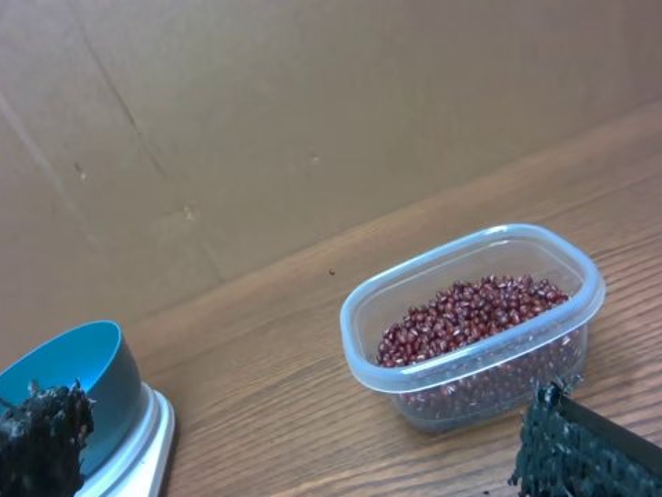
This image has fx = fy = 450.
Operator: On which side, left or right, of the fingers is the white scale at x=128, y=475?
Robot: left
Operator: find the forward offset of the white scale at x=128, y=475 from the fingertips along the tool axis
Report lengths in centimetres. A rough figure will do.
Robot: 17 cm
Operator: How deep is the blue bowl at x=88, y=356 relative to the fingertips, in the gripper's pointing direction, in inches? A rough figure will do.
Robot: 11 in
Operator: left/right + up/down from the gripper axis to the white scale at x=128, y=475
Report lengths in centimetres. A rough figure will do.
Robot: left by 14 cm / down by 23 cm
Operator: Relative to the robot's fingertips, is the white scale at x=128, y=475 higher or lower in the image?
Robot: lower
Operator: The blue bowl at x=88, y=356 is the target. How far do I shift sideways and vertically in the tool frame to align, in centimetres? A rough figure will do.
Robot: left by 22 cm / down by 21 cm
